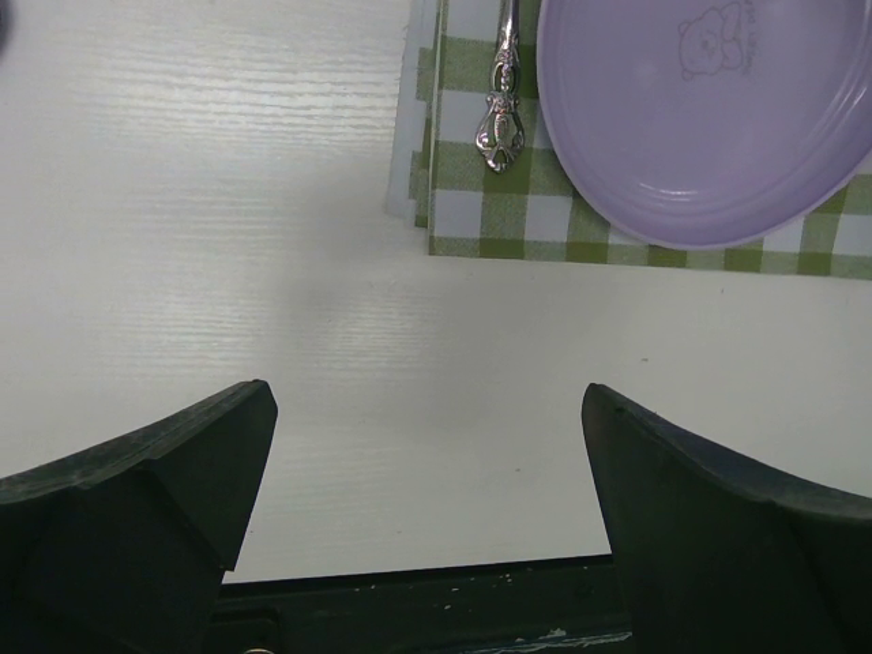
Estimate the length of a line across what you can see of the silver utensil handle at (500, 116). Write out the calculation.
True size ≈ 6.6 cm
Opposite edges: (500, 33), (500, 172)
Size in the image = 172 − 33 = 139 px
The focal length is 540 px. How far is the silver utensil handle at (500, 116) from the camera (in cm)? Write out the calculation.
Distance from the camera = focal length × true size ÷ size in the image = 540 × 6.6 ÷ 139 = 25.6 cm
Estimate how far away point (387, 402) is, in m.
0.307
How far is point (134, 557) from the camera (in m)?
0.085
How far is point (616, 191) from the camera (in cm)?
28.4
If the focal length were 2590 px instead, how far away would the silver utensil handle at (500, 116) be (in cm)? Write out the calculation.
Distance from the camera = focal length × true size ÷ size in the image = 2590 × 6.6 ÷ 139 = 123.0 cm
